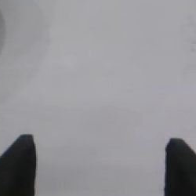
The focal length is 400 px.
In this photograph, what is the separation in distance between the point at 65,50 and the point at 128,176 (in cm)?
17.1

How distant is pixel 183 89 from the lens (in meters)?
0.42

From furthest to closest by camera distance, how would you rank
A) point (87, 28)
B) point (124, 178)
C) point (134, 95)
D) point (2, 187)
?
point (87, 28), point (134, 95), point (124, 178), point (2, 187)

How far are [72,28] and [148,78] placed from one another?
0.395 feet

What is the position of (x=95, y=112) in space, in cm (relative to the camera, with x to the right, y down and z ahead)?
(-0.3, 1.5, 41.1)

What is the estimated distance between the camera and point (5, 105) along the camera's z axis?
424mm

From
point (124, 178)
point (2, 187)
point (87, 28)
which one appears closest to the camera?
point (2, 187)

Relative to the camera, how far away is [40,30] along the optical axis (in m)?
0.49

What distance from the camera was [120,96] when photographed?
420 mm

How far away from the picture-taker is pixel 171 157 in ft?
0.38

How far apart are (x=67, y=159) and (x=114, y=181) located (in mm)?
50

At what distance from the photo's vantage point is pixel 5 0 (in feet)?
1.73

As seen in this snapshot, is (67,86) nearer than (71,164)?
No

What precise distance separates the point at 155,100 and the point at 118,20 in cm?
13.0

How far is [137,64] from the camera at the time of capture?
1.459 feet

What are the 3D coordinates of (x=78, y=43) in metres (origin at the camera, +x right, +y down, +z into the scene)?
(-0.023, -0.064, 0.470)

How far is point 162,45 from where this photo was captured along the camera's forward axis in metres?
0.46

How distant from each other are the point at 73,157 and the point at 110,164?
3.5cm

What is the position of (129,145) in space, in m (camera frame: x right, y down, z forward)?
(0.030, 0.045, 0.385)

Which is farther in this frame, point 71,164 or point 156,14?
point 156,14

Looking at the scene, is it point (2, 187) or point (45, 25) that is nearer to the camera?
point (2, 187)

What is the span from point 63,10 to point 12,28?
68 millimetres

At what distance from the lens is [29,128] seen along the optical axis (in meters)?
0.41
